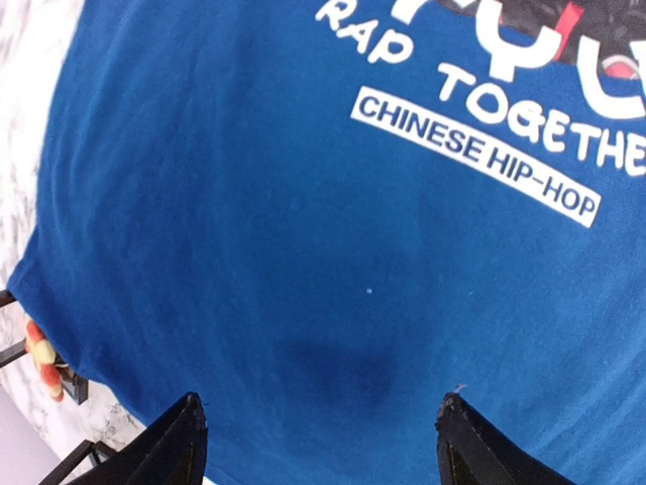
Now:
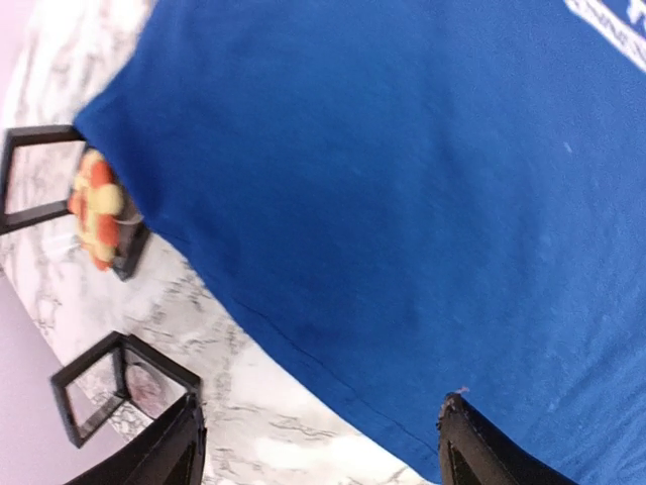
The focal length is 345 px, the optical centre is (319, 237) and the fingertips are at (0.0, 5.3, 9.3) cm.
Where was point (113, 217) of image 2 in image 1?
[52, 364]
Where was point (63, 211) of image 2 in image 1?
[23, 352]
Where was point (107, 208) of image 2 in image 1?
[45, 359]
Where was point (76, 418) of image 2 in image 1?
out of view
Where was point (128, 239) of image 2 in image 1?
[72, 375]
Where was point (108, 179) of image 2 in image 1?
[41, 336]
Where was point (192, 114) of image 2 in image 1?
[84, 280]
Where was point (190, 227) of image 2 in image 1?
[101, 373]
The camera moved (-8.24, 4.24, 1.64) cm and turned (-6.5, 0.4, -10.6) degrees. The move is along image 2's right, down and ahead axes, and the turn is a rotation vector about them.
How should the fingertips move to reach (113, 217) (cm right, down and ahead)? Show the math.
In image 1: (52, 364)
Lens distortion: too large to triangulate
Estimated depth ≈ 16.5 cm
Right of the camera ≈ -11.3 cm
Down from the camera ≈ -1.1 cm
Offset = (right, down, depth) - fingertips = (-11.3, -1.1, 16.5) - (0.0, 5.3, 9.3) = (-11.3, -6.4, 7.2) cm
If I closed now, would that point be between the fingertips? no
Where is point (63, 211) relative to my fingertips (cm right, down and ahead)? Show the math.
In image 1: (23, 352)
Lens distortion: too large to triangulate
Estimated depth ≈ 19.2 cm
Right of the camera ≈ -17.7 cm
Down from the camera ≈ -1.8 cm
Offset = (right, down, depth) - fingertips = (-17.7, -1.8, 19.2) - (0.0, 5.3, 9.3) = (-17.7, -7.1, 9.9) cm
If I closed now, would that point be between the fingertips? no
